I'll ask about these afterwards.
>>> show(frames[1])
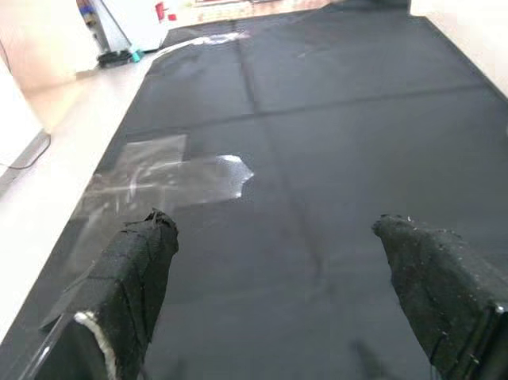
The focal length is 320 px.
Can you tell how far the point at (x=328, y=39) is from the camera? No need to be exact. Roughly 54 cm
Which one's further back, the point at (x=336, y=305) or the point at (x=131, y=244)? The point at (x=336, y=305)
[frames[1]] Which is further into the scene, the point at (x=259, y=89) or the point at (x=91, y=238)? The point at (x=259, y=89)
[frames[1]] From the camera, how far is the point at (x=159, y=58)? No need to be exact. Roughly 57 cm
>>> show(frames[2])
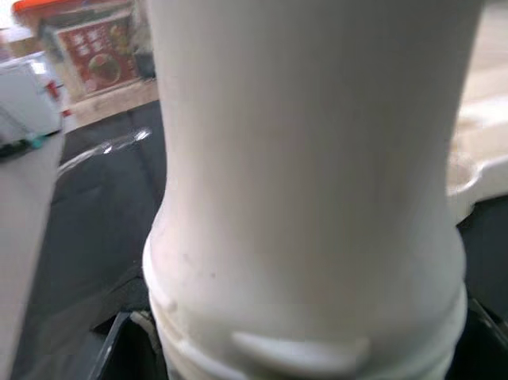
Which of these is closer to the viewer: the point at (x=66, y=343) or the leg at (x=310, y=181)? The leg at (x=310, y=181)
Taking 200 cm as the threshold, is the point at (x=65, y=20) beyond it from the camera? No
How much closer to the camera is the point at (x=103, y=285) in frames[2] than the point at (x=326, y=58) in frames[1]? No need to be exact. 18 cm
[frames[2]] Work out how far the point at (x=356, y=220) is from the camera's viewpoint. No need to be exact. Roughly 7 cm
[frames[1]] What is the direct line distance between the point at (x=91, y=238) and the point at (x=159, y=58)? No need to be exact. Roughly 43 cm
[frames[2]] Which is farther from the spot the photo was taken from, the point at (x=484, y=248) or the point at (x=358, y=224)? The point at (x=484, y=248)
